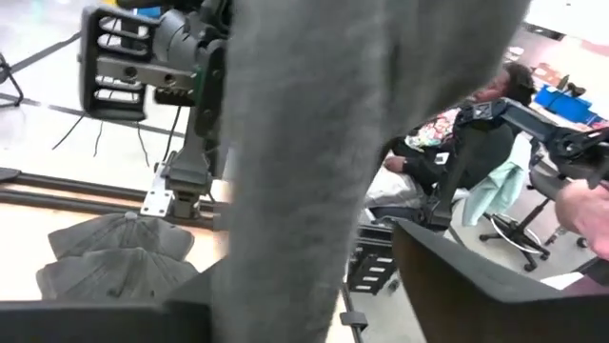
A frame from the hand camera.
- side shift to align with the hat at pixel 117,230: 28.1 cm to the left
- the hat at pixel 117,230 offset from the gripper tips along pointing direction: 28.5 cm
